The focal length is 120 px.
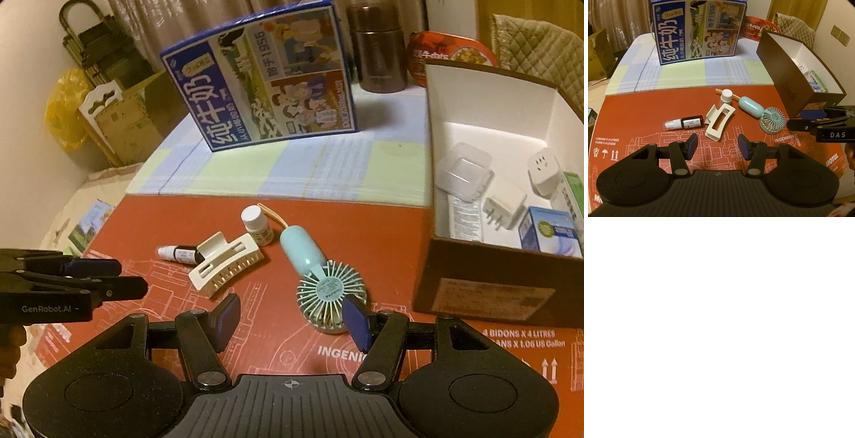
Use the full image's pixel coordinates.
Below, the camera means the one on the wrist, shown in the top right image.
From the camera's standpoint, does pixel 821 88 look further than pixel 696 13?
Yes

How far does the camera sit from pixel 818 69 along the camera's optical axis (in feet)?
1.267

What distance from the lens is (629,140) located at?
0.739ft

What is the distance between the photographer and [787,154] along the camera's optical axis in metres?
0.072

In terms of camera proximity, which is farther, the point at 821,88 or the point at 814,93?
the point at 821,88

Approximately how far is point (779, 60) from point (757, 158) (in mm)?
366

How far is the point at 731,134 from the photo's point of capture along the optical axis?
0.892ft

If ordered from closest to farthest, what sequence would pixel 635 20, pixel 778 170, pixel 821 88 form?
pixel 778 170 → pixel 821 88 → pixel 635 20

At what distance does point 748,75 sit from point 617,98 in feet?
1.411

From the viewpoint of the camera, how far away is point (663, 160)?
21.6 centimetres

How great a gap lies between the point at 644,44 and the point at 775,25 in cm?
65.7

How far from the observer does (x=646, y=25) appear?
1054 millimetres

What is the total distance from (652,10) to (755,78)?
37.8 cm

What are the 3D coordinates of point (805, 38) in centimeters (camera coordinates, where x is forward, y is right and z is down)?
(62.7, 62.8, -48.1)

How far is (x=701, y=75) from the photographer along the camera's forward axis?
37.2 centimetres

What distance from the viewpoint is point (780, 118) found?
270mm

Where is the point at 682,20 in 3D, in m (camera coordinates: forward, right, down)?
(0.278, -0.098, -0.237)
